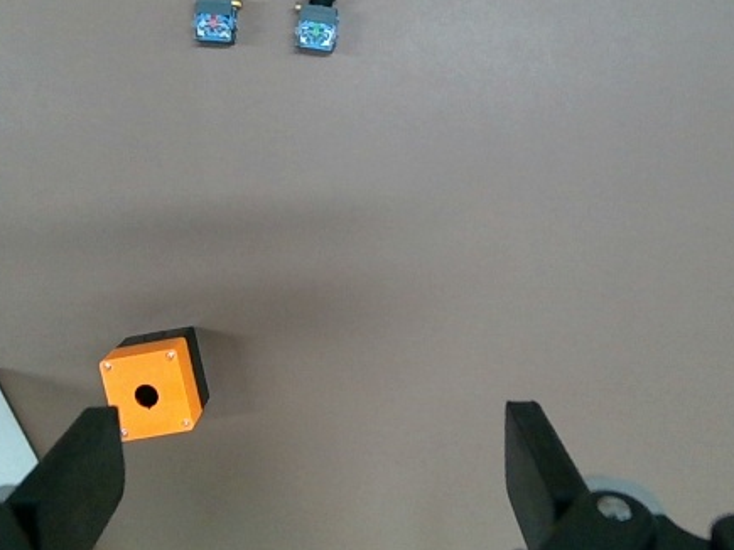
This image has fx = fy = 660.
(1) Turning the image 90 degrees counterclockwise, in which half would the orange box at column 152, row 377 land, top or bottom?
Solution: Bottom.
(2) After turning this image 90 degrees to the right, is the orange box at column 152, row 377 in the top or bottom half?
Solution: Top.
